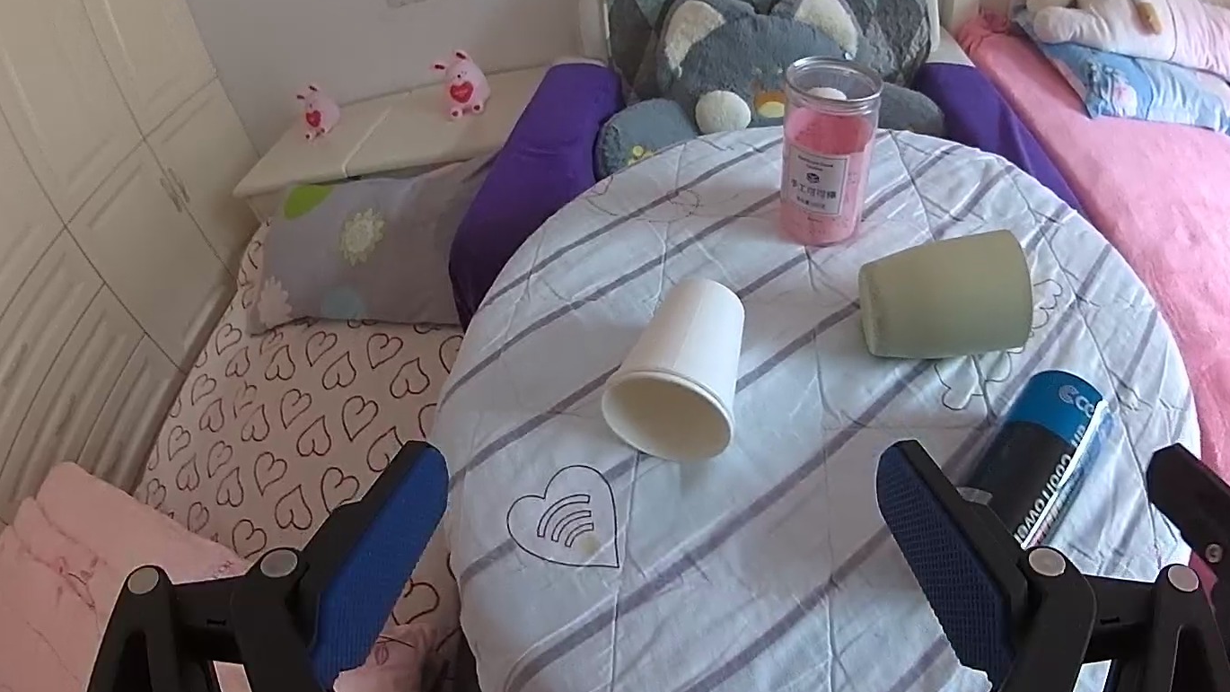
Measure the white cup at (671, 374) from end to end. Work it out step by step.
True span ≈ 10.6 cm
Edge pixels: (662, 459), (681, 282)
Span in the image = √((681 − 662)² + (459 − 282)²) = 178 px
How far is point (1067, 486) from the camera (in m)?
0.206
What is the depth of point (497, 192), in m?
0.783
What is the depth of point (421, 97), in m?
1.368
